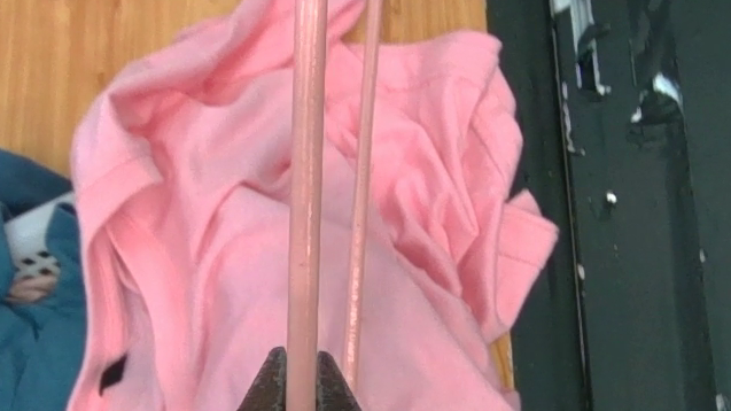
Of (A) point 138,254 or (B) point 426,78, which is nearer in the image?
(A) point 138,254

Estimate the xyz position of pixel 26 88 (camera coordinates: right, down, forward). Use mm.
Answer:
(-243, -84, 525)

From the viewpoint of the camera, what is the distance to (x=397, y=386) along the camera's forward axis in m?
0.33

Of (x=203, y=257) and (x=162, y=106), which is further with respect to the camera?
(x=162, y=106)

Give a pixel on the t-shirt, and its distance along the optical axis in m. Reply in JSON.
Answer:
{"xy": [216, 270], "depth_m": 0.331}

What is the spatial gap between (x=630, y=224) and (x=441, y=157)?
0.11 metres

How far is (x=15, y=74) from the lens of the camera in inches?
20.86

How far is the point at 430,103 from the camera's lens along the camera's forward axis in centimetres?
43.9

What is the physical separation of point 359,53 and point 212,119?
0.14 m

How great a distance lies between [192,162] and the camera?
348mm

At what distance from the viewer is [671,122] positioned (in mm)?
426

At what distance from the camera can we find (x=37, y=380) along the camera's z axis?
375 millimetres

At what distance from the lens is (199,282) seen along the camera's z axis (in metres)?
0.33

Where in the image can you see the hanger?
(309, 115)

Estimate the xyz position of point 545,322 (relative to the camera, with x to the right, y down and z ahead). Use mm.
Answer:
(100, 66, 420)

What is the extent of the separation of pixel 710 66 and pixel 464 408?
239 millimetres

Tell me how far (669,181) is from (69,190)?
0.36 m

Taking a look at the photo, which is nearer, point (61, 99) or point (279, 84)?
point (279, 84)

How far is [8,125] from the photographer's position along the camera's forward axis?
521 mm
